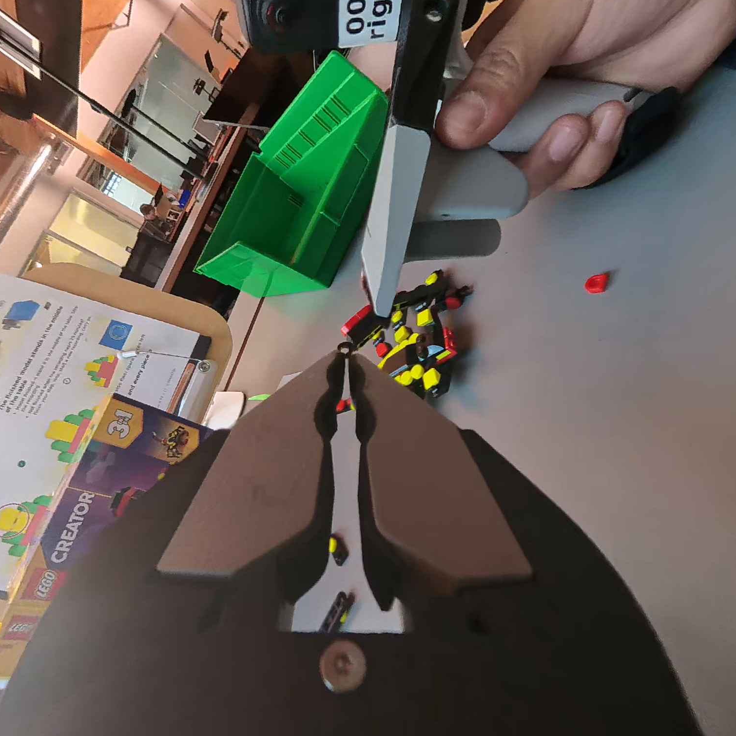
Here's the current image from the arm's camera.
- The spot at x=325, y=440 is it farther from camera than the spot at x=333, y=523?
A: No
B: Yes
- A: No
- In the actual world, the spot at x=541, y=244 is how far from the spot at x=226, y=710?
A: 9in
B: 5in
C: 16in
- A: 9in
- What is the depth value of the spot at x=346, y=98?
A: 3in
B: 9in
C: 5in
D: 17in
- D: 17in
